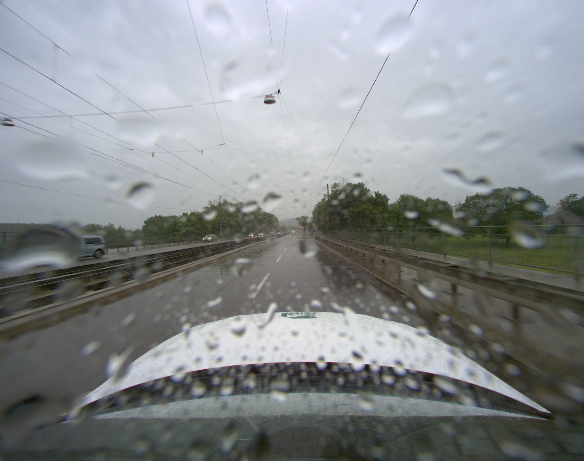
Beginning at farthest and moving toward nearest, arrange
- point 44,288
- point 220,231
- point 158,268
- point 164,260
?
point 220,231
point 164,260
point 158,268
point 44,288

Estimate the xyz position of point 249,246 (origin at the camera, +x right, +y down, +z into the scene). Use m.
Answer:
(-4.36, 1.60, 20.66)

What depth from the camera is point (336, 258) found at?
37.5 feet

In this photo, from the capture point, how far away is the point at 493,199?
5486 cm

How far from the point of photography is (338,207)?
43.3m

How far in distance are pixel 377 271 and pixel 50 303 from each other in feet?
27.3

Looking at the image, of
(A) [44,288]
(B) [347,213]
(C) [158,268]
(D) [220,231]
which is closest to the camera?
(A) [44,288]

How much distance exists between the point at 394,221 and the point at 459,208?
38100mm

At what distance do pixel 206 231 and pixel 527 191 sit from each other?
8001cm

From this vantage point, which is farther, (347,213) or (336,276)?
(347,213)

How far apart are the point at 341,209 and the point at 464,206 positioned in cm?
4303

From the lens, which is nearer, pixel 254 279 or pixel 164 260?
pixel 254 279

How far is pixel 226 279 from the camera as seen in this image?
22.7 feet

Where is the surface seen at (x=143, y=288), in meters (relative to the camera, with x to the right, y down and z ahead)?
(-4.42, 1.69, 6.34)

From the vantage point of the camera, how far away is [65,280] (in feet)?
21.8

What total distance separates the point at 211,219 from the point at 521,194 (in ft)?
261

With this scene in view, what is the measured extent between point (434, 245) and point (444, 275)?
736cm

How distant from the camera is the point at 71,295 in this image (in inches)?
213

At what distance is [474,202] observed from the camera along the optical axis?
5595 centimetres

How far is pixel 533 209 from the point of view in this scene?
164ft

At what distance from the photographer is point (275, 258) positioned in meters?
12.0

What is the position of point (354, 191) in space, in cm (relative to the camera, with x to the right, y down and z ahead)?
(1225, -775, 4540)
